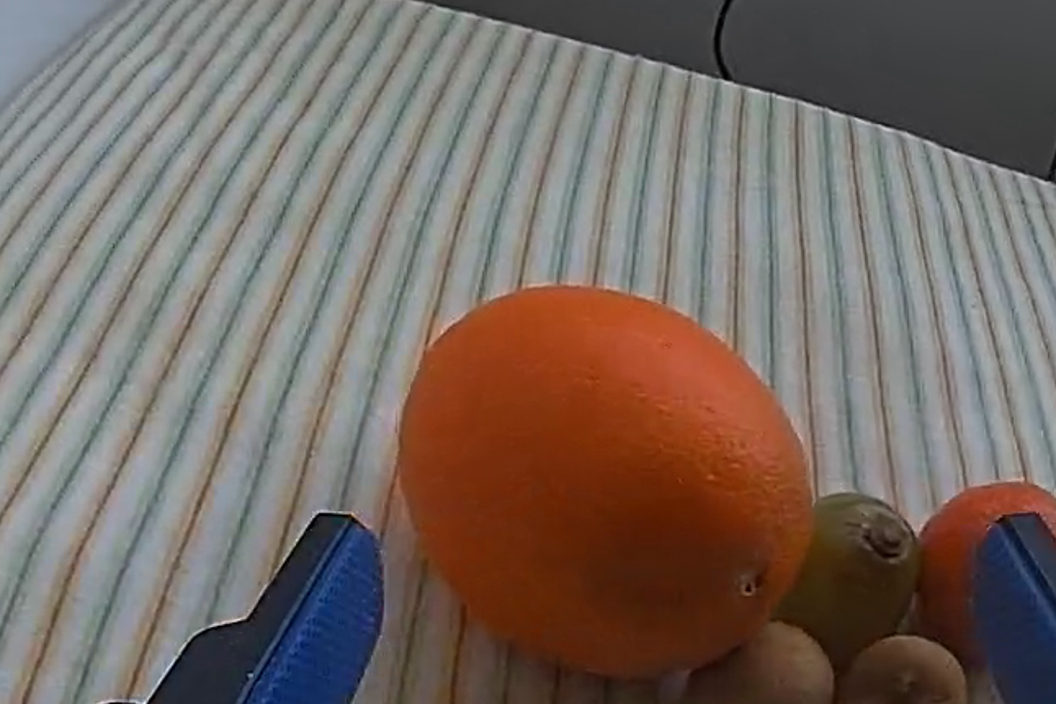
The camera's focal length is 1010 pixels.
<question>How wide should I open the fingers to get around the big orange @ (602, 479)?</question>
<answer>6.8 cm</answer>
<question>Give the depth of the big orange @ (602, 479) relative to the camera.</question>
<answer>14.1 cm</answer>
